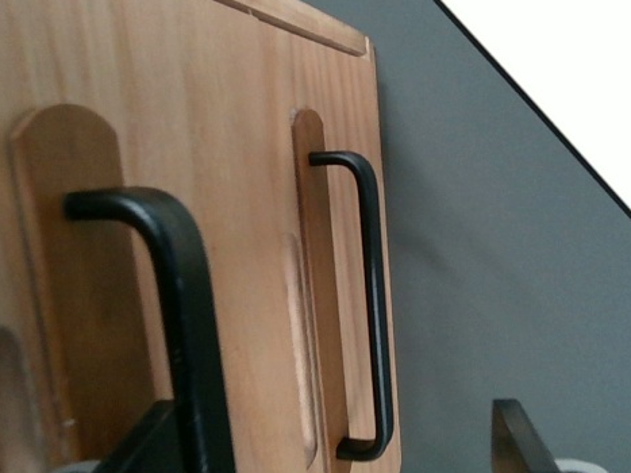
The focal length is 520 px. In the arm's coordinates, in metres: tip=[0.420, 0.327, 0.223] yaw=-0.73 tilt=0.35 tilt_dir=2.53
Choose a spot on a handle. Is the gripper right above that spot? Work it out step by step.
Handle: at (351, 449)
Where the gripper would land: (468, 248)
Gap right in the image ≈ -0.040 m
Gap up in the image ≈ -0.088 m
Image right, in the arm's axes = (cos(yaw), sin(yaw)) = (cos(-0.73), sin(-0.73)) = (0.745, -0.667)
Image up, in the arm's axes = (-sin(yaw), cos(yaw)) = (0.667, 0.745)
Move = gap right × image right + gap up × image up = -0.040 × (0.745, -0.667) + (-0.088) × (0.667, 0.745) = (-0.088, -0.039) m
New position = tip + move = (0.420, 0.327) + (-0.088, -0.039) = (0.332, 0.288) m
Length of the move = √((-0.088)² + (-0.039)²) = 0.096 m
Lined up (within 0.02 m)? 0.096 ≥ 0.02, so no
